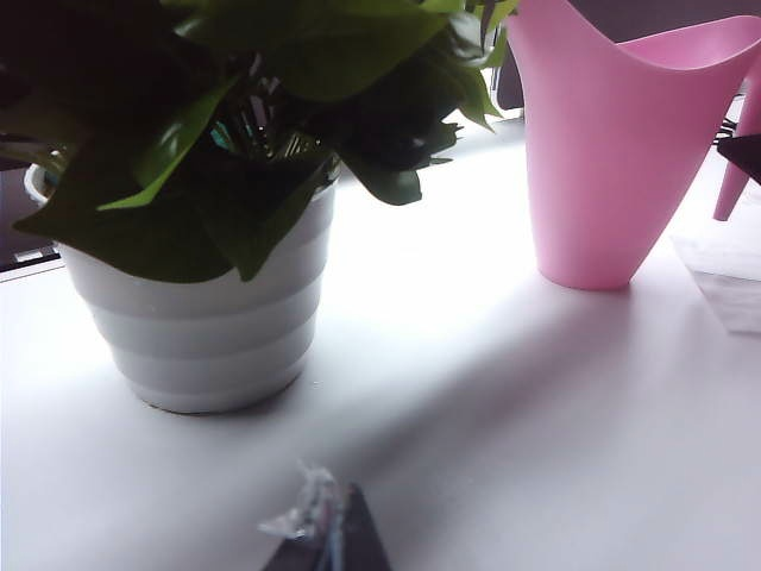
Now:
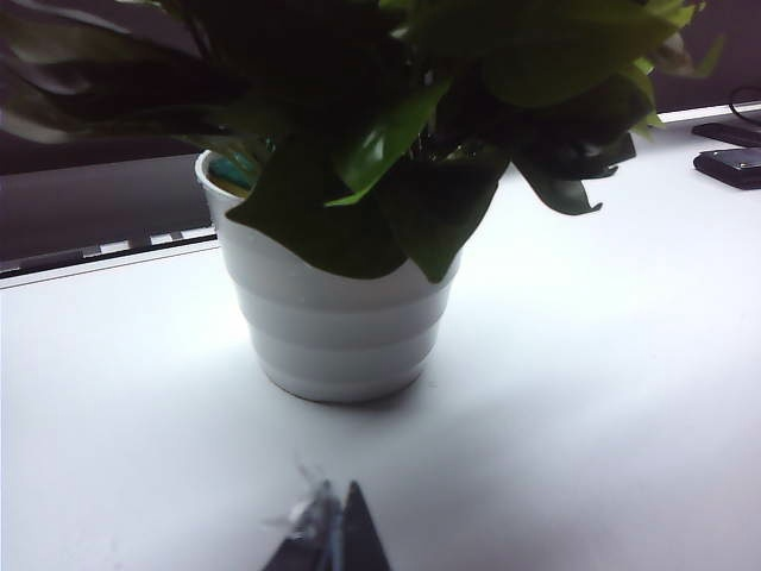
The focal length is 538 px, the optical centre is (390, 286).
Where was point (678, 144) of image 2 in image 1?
hidden
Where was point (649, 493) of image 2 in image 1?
[515, 463]
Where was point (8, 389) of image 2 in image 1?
out of view
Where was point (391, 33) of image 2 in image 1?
[176, 31]
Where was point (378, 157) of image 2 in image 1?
[172, 156]
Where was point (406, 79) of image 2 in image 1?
[204, 76]
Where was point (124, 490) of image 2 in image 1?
out of view
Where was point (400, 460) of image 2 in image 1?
[275, 464]
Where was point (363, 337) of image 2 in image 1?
[226, 343]
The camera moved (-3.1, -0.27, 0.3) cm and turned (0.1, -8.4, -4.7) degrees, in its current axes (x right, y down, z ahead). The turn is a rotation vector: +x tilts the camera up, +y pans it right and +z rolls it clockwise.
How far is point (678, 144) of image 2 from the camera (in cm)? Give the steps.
Match in image 1: hidden, so can't triangulate
Depth ≈ 86.8 cm
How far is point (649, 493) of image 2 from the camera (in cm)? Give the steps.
Match in image 1: (515, 463)
Lens distortion: small
With the camera's turn undone = (515, 463) rotated by (-0.1, 8.4, 4.7) degrees = (586, 485)
Disparity in x = 586 - 649 = -63 px
Pixels from centre = 586 - 390 = 196 px
Depth = (focal length × move right - pixels from centre × move ahead) / disparity = (538 × (-3.1) - 196 × 0.3) / (-63) = (-1667.8 - 58.8) / (-63) = -1726.6 / (-63) = 27.4 cm
